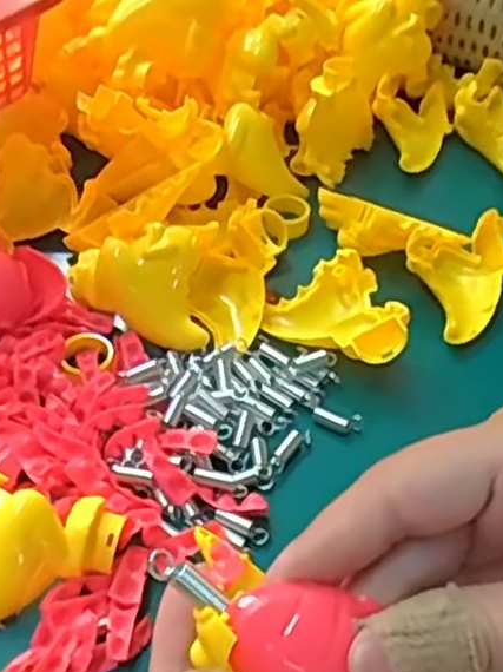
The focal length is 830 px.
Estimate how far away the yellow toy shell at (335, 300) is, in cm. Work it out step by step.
Edge pixels: (314, 267), (397, 356)
True size ≈ 5.6 cm
Size in the image = sqrt((397 - 314)^2 + (356 - 267)^2) = 122 px
Distance = focal length * true size / size in the image = 830 * 5.6 / 122 = 38.1 cm
